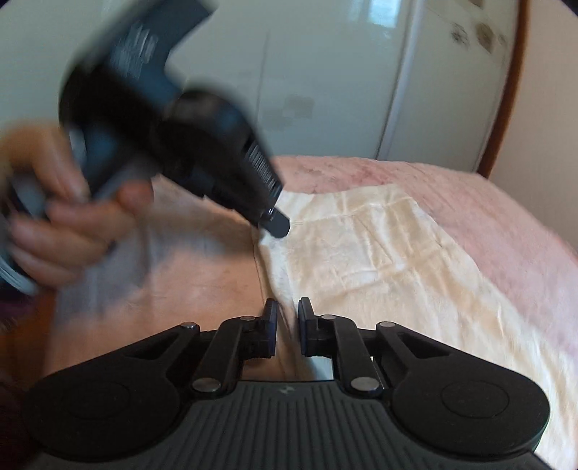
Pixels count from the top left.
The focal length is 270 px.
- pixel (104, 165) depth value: 10 centimetres
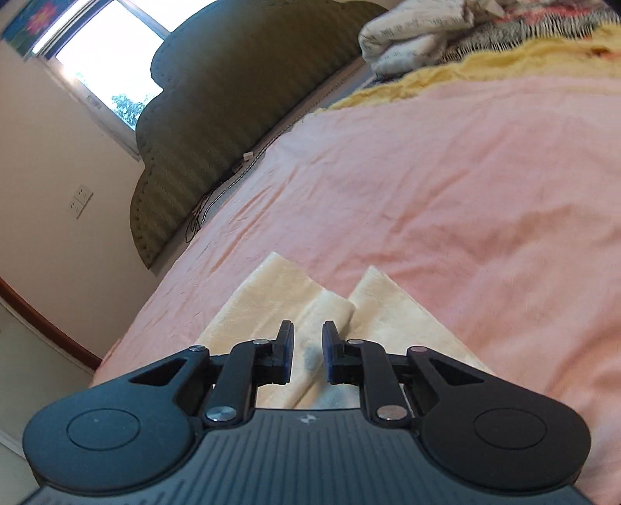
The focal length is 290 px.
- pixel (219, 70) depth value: 105 centimetres
